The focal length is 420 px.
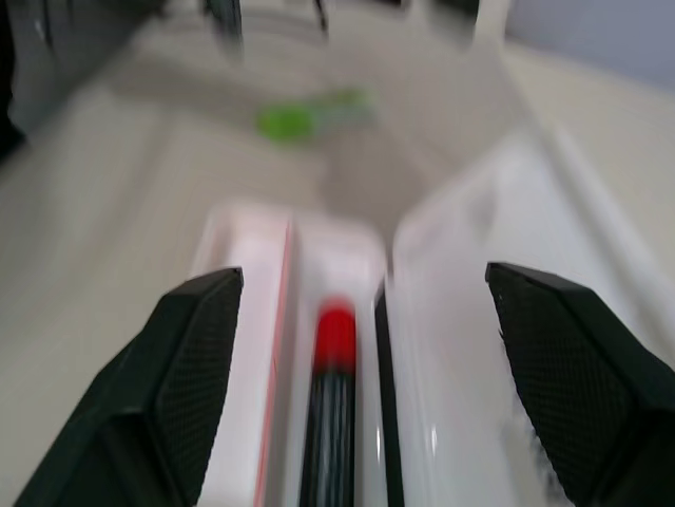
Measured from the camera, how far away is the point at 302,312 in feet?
0.672

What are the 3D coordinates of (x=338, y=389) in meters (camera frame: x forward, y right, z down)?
(0.171, 0.003, 0.056)

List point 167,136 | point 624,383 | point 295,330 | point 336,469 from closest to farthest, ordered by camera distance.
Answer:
1. point 624,383
2. point 336,469
3. point 295,330
4. point 167,136

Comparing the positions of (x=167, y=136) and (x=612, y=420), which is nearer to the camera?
(x=612, y=420)

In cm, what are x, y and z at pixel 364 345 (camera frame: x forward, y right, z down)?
(20.1, 1.6, 4.5)

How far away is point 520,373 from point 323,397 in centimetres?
10.0

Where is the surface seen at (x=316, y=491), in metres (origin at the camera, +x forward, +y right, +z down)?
(0.146, -0.005, 0.085)

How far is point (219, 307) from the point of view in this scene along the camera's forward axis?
83 millimetres

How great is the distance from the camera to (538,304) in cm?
7.9

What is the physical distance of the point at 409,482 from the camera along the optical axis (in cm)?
15.8

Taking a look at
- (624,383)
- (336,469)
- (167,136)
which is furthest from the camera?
(167,136)

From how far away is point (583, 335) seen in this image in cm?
6.6

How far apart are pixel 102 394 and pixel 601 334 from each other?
0.075 metres

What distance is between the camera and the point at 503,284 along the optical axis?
3.75 inches

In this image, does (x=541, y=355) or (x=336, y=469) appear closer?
(x=541, y=355)

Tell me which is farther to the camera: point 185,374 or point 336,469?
point 336,469

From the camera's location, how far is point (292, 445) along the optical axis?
6.51 inches

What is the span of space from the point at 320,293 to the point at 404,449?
8.3 cm

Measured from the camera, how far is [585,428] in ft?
0.216

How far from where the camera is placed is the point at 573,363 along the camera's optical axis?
68mm

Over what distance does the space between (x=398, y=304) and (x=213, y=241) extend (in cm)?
9.9

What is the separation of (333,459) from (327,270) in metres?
0.097

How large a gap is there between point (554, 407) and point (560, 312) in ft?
0.057
